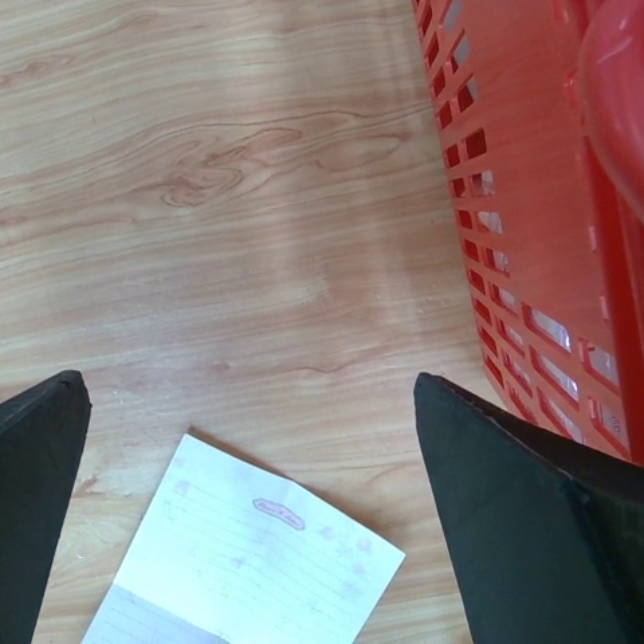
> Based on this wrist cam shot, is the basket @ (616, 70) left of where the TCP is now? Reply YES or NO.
NO
